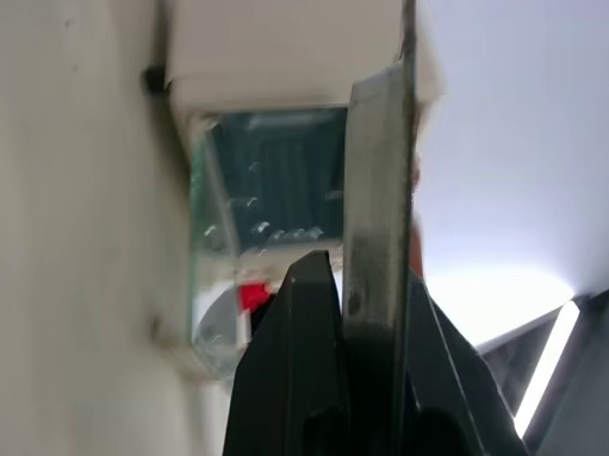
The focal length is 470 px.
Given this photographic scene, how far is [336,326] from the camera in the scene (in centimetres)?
6.8

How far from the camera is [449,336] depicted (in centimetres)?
6.7

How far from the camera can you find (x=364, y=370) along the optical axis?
0.062 meters

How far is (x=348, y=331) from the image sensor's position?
6.5cm

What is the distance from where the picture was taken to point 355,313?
64mm

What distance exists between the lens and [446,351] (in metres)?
0.064

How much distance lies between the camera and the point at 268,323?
0.070 metres

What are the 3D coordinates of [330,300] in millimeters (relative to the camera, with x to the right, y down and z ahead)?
(4, 11, 73)

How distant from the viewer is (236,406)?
6.0cm

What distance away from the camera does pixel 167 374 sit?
0.709ft

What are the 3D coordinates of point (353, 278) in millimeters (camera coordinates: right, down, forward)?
(7, 7, 65)
